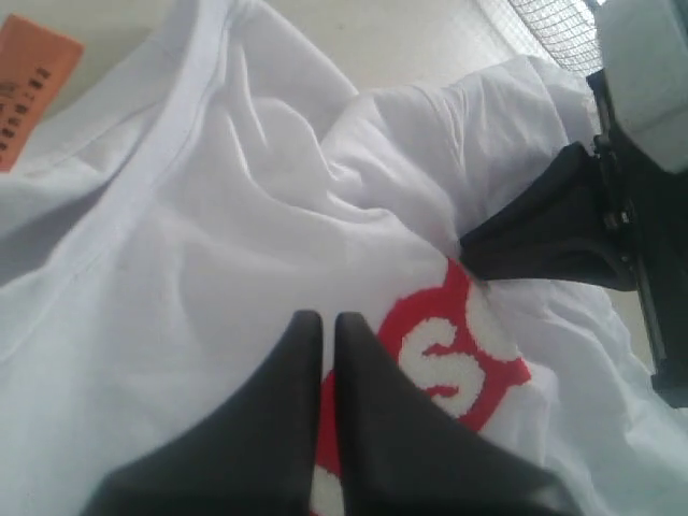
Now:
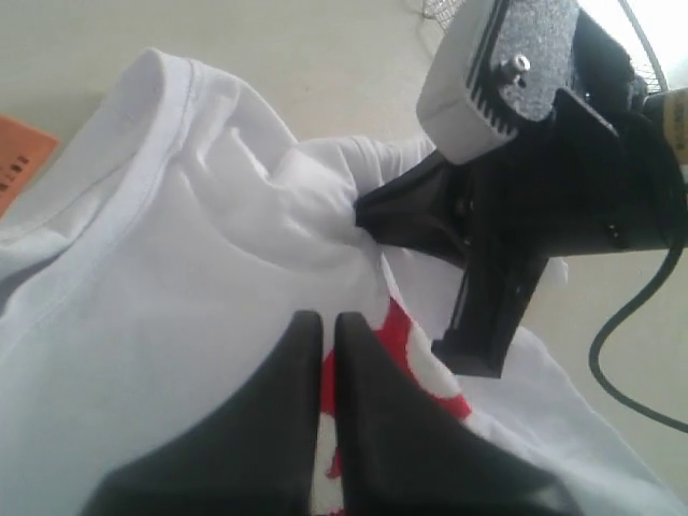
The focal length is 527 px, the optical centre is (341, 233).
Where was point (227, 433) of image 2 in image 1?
on the gripper
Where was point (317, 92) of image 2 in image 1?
[353, 35]
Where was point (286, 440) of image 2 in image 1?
on the gripper
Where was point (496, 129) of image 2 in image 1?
moved
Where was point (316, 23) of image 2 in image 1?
out of view
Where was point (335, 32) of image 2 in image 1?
out of view
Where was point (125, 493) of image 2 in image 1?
on the gripper
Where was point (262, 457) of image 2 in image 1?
on the gripper
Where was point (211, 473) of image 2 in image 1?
on the gripper
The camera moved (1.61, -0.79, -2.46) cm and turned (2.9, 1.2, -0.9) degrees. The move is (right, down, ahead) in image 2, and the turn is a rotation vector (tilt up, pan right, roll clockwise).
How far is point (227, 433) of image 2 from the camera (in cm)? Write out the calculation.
Same point in image 1: it moves with the camera, so can't triangulate
Depth ≈ 6.7 cm
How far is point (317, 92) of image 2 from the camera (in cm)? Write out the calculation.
Same point in image 1: (353, 35)
Lens distortion: small
Without the rotation = (353, 35) rotated by (-2.9, -1.2, 0.9) degrees = (345, 65)
Disparity in x = 345 − 317 = 28 px
Pixels from centre = 345 − 341 = 4 px
Depth = (focal length × move right − pixels from centre × move ahead) / disparity = (527 × 1.61 − 4 × (-2.46)) / 28 = (848.47 − (-9.84)) / 28 = 858.31 / 28 = 30.7 cm
